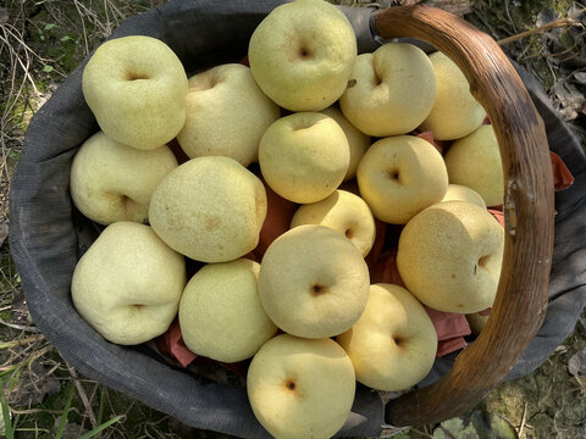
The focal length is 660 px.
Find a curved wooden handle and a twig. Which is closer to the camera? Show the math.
Curved wooden handle: pixel (518, 215), depth ≈ 44.5 cm
Twig: pixel (541, 29), depth ≈ 56.6 cm
Comparison: 44.5 < 56.6
Answer: curved wooden handle
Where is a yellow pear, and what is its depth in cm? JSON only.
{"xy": [128, 284], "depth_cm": 51.0}
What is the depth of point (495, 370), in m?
0.461
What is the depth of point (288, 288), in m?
0.481
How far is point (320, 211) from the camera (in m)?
0.541
